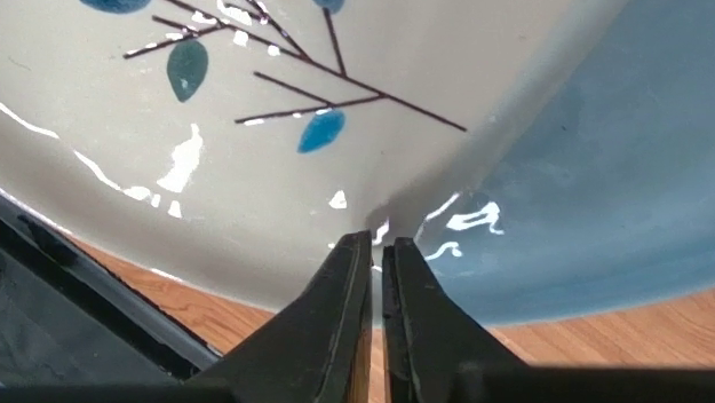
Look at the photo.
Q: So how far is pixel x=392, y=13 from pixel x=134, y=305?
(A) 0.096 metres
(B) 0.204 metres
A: (B) 0.204 metres
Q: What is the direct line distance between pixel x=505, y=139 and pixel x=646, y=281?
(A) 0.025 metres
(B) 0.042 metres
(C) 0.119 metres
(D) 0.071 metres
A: (B) 0.042 metres
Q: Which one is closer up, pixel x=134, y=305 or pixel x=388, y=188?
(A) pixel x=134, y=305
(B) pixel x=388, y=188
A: (B) pixel x=388, y=188
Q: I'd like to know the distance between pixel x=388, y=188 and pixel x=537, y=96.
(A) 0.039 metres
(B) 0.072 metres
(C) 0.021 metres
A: (A) 0.039 metres
